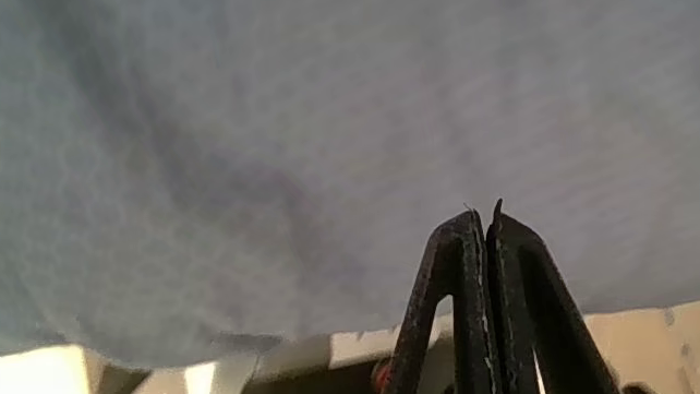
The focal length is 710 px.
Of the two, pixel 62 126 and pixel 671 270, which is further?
pixel 671 270

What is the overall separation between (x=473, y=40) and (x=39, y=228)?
12.8 centimetres

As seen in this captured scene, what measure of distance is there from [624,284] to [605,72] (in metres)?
0.09

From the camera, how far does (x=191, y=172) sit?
0.19 metres

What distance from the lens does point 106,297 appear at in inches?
7.39

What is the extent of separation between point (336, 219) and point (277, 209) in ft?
0.07

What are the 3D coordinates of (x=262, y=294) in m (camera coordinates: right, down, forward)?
(-0.025, 0.029, 0.209)

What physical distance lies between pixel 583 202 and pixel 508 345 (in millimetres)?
168

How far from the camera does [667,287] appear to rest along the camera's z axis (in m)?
0.28

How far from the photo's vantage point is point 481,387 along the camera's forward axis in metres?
0.09

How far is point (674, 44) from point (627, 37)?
0.02 meters

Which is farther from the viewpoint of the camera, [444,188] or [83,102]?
[444,188]

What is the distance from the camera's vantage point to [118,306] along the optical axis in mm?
191

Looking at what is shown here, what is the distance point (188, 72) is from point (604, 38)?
13.1 cm

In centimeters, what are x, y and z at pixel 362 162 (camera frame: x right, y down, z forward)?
(0.4, -1.0, 21.2)

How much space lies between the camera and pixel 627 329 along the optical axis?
1.11 metres

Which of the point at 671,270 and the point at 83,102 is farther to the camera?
the point at 671,270

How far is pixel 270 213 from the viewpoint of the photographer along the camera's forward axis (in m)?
0.20

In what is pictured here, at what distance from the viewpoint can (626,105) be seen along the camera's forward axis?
237 millimetres

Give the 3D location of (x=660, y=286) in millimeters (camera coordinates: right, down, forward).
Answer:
(129, 37, 282)

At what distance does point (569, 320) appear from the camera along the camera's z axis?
93 mm
